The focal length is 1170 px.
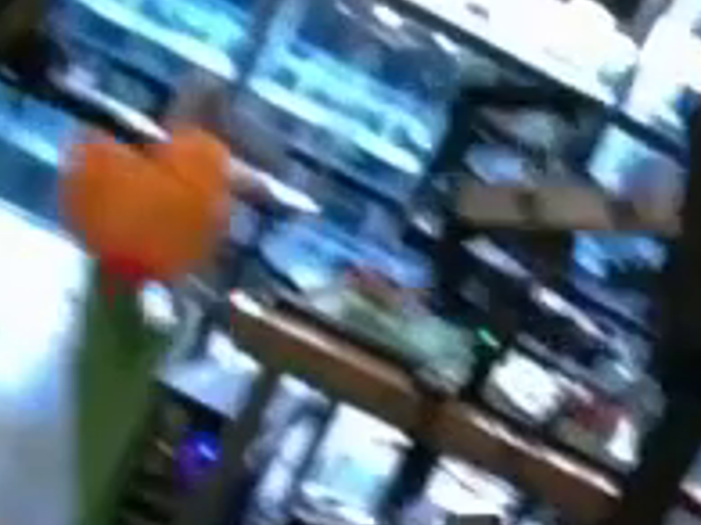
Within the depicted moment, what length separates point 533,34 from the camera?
4.845 meters

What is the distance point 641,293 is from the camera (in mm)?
267

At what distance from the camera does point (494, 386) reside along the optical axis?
2185 mm

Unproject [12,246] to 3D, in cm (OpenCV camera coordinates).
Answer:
(-121.1, -4.4, 481.0)

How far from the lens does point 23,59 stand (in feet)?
13.686

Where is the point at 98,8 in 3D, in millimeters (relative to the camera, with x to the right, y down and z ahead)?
(-891, -935, 4825)

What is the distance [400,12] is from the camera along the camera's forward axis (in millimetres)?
4773

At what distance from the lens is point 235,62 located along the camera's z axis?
15.776ft

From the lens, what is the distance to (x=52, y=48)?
4206mm

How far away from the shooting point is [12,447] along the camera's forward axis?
3.236 m

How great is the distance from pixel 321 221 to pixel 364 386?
108.19 inches

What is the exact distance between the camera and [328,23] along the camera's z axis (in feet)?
15.741

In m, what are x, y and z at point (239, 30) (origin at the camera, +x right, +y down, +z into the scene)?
(-0.389, -0.882, 4.821)

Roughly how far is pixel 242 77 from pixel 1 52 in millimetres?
961

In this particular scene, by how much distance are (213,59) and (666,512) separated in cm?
431.6
